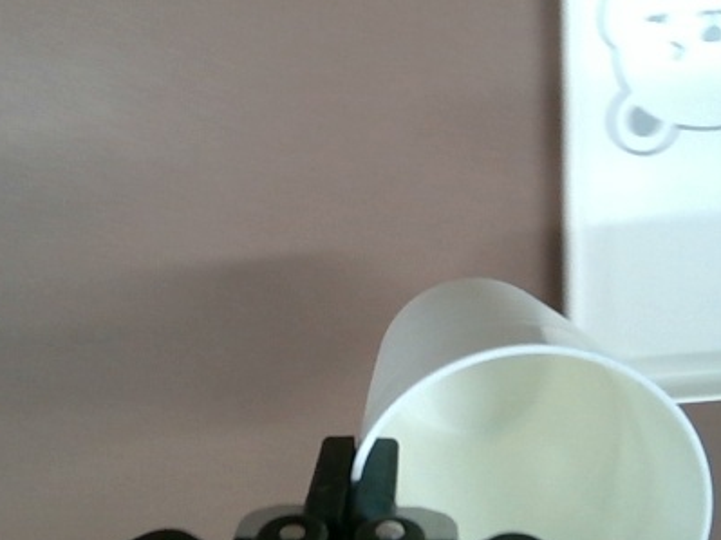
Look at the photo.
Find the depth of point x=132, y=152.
~31.1 centimeters.
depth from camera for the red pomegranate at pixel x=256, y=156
Not in frame.
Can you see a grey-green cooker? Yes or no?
No.
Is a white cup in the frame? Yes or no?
Yes.
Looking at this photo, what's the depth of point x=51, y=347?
~33.1 centimeters.
